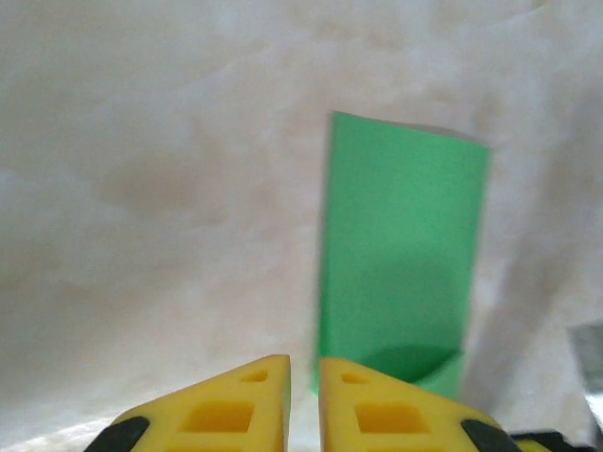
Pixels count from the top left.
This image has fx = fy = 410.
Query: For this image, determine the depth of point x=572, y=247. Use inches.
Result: 11.2 inches
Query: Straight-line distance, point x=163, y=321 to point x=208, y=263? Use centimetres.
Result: 2.0 centimetres
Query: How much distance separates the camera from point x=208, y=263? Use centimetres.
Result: 11.9 centimetres
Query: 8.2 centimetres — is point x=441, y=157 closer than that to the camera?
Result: no
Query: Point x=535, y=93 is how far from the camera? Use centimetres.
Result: 22.5 centimetres
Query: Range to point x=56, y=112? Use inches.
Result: 3.6 inches
